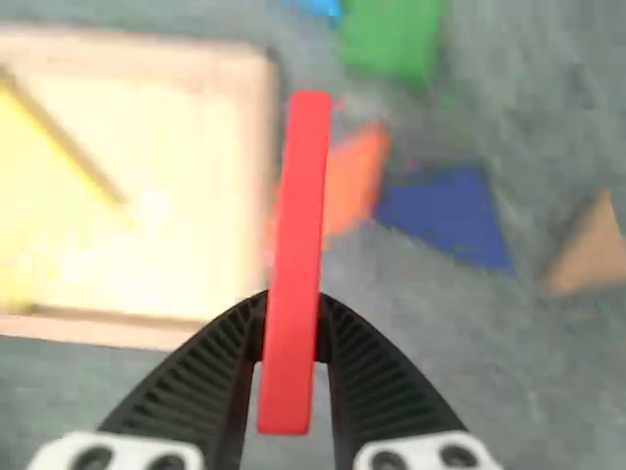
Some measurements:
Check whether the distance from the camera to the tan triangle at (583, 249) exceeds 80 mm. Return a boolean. True
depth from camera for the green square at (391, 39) 163 mm.
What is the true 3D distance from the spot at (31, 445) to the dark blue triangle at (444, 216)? That's roughly 218 mm.
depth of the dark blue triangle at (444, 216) 181 mm.
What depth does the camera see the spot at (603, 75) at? 174 mm, roughly.
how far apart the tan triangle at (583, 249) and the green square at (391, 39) That's roughly 114 mm.
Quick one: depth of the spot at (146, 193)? Roughly 183 mm.
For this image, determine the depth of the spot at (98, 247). Its depth is about 188 mm.
